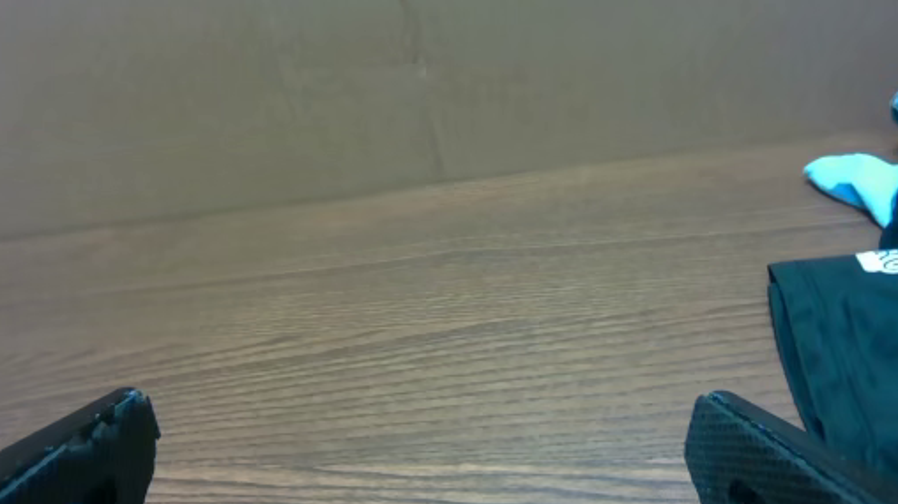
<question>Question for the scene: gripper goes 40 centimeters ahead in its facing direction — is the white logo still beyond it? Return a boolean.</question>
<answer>False</answer>
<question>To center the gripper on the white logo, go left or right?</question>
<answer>right</answer>
